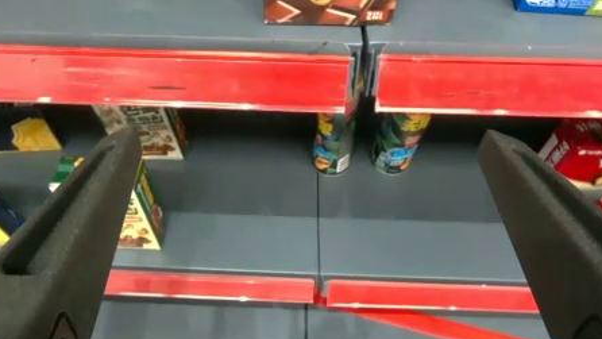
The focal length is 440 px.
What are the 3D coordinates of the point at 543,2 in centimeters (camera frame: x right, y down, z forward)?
(17.6, -12.2, 32.3)

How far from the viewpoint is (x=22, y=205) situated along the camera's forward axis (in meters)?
0.675

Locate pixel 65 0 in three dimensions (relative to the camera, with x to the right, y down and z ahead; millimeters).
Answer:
(-176, -126, 317)

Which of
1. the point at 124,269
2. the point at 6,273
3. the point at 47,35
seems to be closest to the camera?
the point at 6,273

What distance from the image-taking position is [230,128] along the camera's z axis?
712 mm

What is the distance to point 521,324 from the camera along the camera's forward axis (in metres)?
0.900

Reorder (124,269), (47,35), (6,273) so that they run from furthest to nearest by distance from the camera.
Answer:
(124,269), (47,35), (6,273)

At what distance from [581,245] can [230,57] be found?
0.262 m

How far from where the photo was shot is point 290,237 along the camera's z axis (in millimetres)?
601

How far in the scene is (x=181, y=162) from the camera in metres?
0.676

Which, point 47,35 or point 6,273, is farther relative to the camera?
point 47,35

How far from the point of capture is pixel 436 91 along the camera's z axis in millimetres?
323

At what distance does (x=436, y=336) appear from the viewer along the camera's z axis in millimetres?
896

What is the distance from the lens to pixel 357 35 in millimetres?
315

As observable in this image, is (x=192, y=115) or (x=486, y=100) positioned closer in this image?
(x=486, y=100)

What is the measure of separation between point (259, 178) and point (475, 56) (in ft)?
1.319

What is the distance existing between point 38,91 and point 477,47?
324 millimetres

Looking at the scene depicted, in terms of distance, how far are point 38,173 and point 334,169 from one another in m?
0.487

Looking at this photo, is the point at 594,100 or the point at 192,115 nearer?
the point at 594,100

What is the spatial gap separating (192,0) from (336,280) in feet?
1.274

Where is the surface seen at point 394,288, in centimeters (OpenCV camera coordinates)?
(12.1, 15.4, 58.3)

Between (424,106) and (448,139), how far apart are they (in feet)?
1.326

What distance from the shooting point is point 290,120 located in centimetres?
72.8
